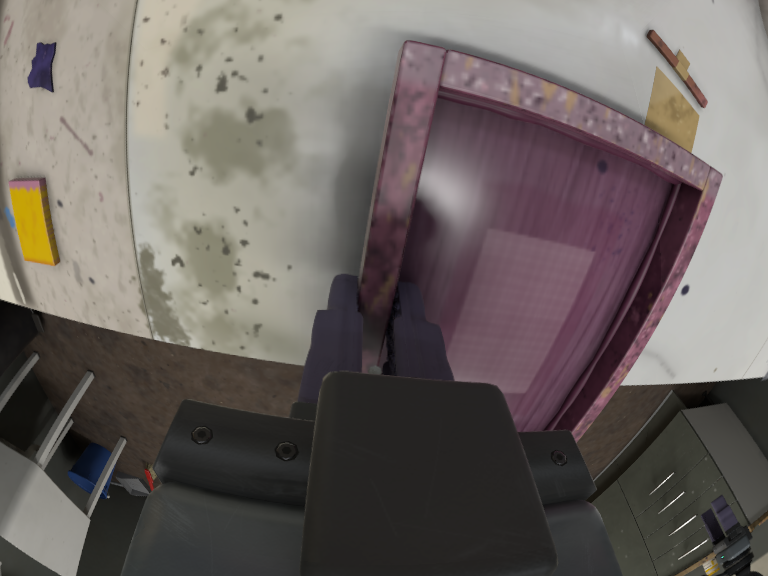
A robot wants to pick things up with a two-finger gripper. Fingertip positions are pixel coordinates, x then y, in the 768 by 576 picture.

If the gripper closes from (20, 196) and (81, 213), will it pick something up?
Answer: No

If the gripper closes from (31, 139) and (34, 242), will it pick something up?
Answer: No

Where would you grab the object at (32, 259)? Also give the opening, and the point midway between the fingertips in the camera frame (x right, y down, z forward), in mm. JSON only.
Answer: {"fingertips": [[12, 218], [61, 222]], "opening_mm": 61, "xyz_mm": [-233, -45, 150]}

